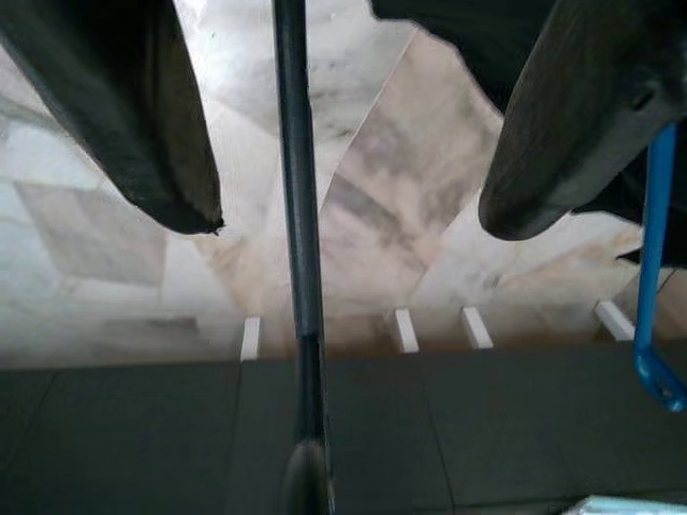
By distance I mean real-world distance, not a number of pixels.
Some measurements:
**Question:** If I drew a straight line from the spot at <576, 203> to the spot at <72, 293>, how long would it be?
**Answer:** ~47.3 in

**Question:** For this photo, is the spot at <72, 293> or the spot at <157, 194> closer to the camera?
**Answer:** The spot at <157, 194>

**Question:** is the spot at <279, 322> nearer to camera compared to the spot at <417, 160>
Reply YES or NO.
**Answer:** NO

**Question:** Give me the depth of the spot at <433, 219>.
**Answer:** ~39.3 in

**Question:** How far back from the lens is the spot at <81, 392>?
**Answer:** ~33.9 in

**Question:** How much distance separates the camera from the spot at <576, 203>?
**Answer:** ~3.1 in

